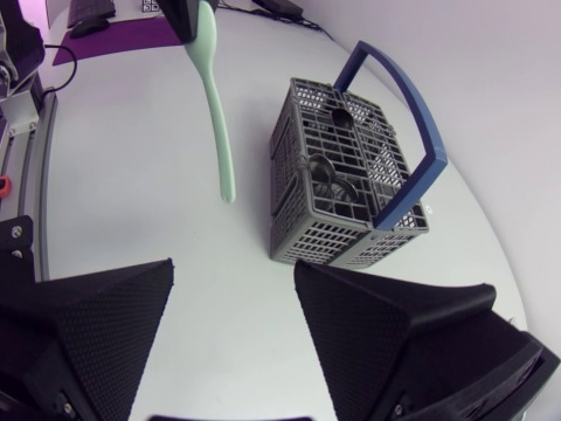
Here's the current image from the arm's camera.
Which has the lower depth value, the surface at (387,160) or the surface at (234,14)? Reply in plain English.
Looking at the surface at (387,160) and the surface at (234,14), the camera sits closer to the surface at (387,160).
I want to know how far the surface at (105,185) is from the surface at (277,171). Reply in plain English.
The actual distance between the surface at (105,185) and the surface at (277,171) is close to 0.23 m.
what is distance of the surface at (112,140) to the camera
Reply in plain English.
Seen from the camera, the surface at (112,140) lies at a depth of 0.33 m.
From where this photo was taken, how far away is the surface at (340,118)? Reply in plain English.
The camera is separated from the surface at (340,118) by 0.28 m.
whats closer to the camera the surface at (246,153) or the surface at (105,185)
Reply in plain English.
In this photo, of the surface at (246,153) and the surface at (105,185), the one closer to the camera is the surface at (105,185).
Looking at this photo, what's the depth of the surface at (277,171)? Reply in plain English.
Seen from the camera, the surface at (277,171) lies at a depth of 0.34 m.
How long would a straight line from the surface at (112,140) to the surface at (340,118) be? Reply in plain English.
Between the surface at (112,140) and the surface at (340,118), the distance is 0.32 m.
